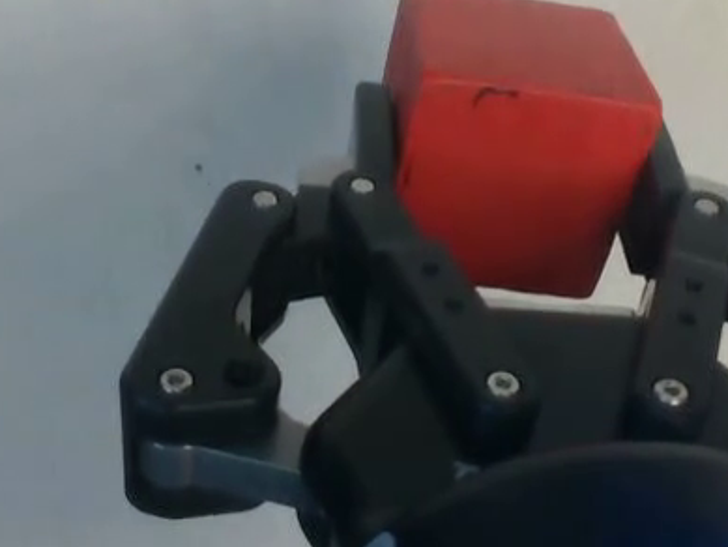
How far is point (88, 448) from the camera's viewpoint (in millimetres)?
465

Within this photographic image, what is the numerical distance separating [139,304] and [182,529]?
0.392 ft

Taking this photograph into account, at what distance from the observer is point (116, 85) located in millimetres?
376

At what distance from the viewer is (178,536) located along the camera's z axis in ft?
1.622

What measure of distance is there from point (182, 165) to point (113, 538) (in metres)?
0.189

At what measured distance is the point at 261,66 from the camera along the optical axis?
1.225 ft

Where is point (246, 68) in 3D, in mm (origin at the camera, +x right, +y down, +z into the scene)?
(-38, -67, 374)

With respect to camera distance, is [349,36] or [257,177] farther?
[257,177]

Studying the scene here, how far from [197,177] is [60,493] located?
0.546 ft

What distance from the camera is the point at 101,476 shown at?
0.474 m

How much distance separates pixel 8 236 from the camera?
1.336 feet

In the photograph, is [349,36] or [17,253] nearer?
[349,36]

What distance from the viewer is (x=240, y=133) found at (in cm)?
38.7

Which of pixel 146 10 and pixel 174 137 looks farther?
pixel 174 137

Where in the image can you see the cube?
(513,132)

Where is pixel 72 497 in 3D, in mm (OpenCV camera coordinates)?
(-123, 94, 480)

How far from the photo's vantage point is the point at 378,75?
0.375 metres

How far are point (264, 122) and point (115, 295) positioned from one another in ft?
0.300
